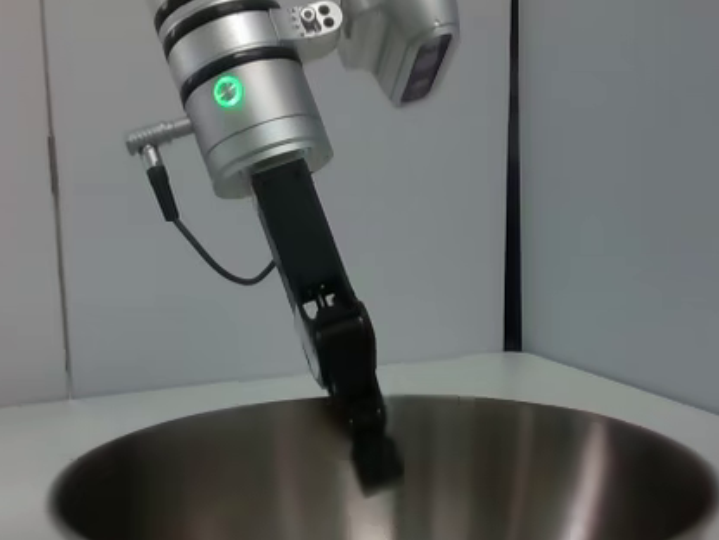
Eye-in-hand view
checking depth order, pixel (548, 147) or pixel (496, 454) nearer the camera?
pixel (496, 454)
Give me the range from the camera to pixel (581, 101). Answer in millimeters. Digits only.
845
Tell me the distance between the camera and pixel (14, 260). Answer in millimeters. Digits only.
791
what's the real distance pixel (496, 454) to pixel (369, 120)
Answer in millimeters. Digits only.
504
How far is pixel (636, 395) from where the picture was taken? Answer in millimeters. Digits only.
795
How far into the scene is pixel (277, 395), counting from the camera? Answer in millimeters. Digits only.
823
I'd like to know the distance between pixel (548, 147) and pixel (581, 101). Answer in millimeters. Digits only.
59
